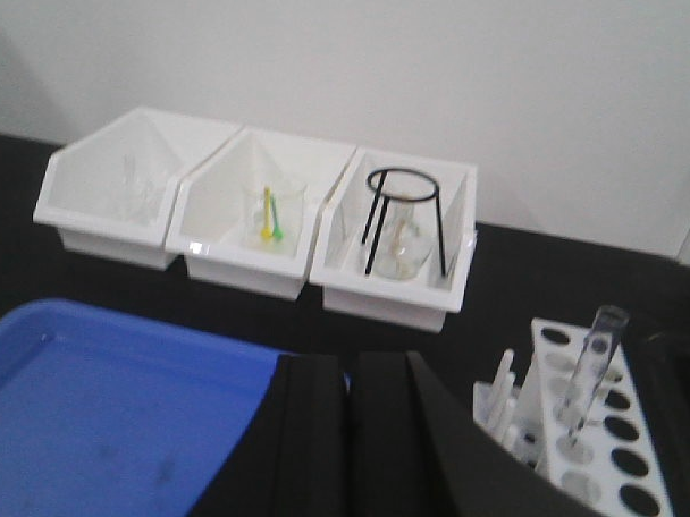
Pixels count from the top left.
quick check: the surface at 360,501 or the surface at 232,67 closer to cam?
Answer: the surface at 360,501
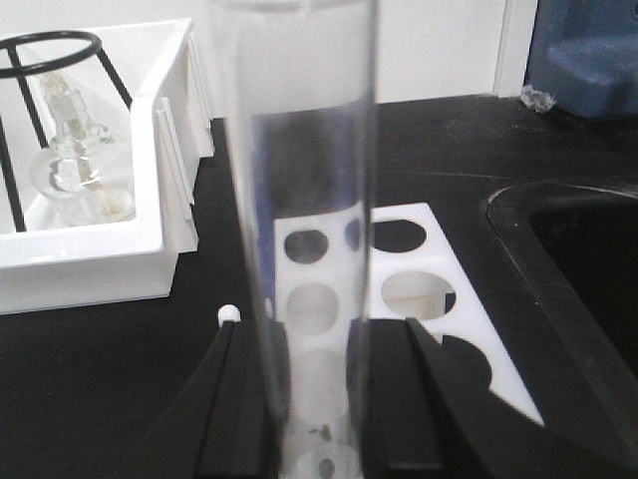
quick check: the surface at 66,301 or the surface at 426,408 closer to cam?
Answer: the surface at 426,408
